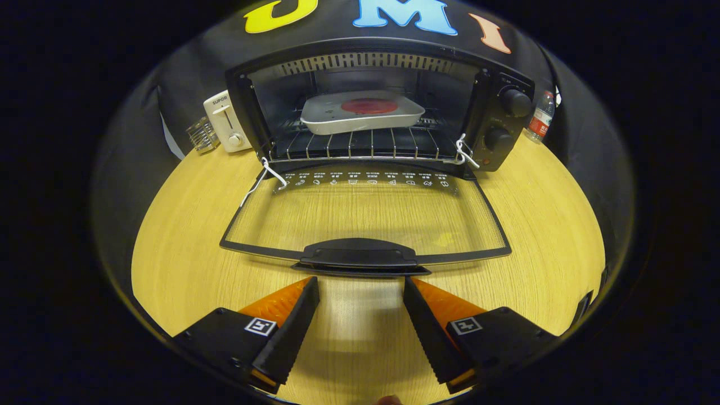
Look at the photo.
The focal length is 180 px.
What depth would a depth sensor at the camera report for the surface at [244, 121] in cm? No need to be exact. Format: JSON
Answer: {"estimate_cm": 15}
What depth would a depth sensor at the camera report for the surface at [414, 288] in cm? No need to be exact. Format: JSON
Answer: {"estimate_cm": 12}
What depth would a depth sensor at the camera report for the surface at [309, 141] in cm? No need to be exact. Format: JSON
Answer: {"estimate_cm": 24}
